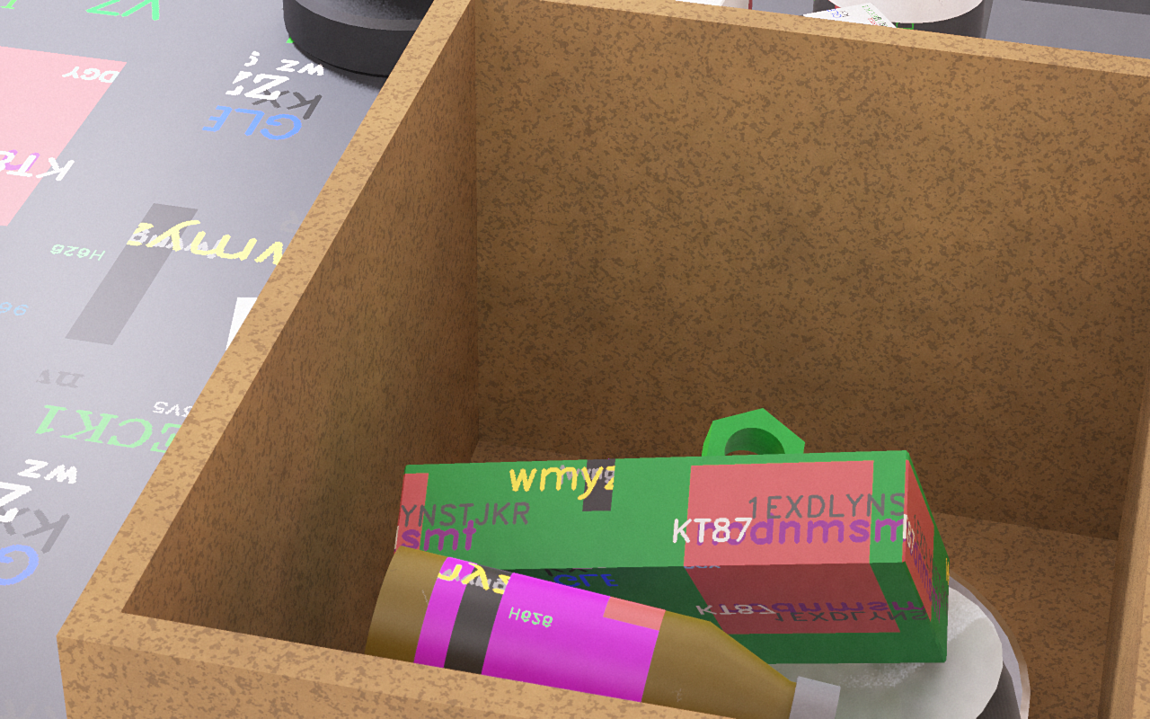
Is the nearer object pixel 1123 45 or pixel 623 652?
pixel 623 652

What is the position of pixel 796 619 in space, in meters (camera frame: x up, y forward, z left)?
(-0.085, 0.878, -0.072)

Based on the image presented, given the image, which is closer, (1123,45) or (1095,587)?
(1095,587)

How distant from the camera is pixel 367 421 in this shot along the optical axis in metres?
0.968

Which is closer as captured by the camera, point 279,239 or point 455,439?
point 455,439

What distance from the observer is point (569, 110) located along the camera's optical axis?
41.49 inches

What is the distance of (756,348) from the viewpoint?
1.098 m

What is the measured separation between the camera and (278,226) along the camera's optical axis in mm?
1302

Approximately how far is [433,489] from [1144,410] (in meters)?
0.295

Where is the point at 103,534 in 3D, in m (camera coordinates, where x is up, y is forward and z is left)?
(-0.072, 1.110, 0.195)

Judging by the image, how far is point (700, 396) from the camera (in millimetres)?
1118

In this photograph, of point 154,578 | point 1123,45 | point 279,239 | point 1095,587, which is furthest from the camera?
point 1123,45

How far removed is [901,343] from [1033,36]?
440 millimetres

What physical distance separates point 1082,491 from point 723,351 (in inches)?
6.20

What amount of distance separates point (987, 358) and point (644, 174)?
0.156 meters

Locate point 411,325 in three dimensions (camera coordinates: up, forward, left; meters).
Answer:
(0.013, 1.011, 0.062)

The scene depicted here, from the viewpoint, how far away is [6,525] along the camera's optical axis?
3.654 ft

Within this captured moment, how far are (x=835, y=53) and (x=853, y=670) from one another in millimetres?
239

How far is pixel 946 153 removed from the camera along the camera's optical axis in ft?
3.363

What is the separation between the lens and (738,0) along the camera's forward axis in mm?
1201

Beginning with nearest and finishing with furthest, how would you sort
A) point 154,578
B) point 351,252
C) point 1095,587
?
point 154,578 < point 351,252 < point 1095,587

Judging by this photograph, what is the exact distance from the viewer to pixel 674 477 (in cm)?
85.9

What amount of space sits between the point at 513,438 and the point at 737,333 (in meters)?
0.118
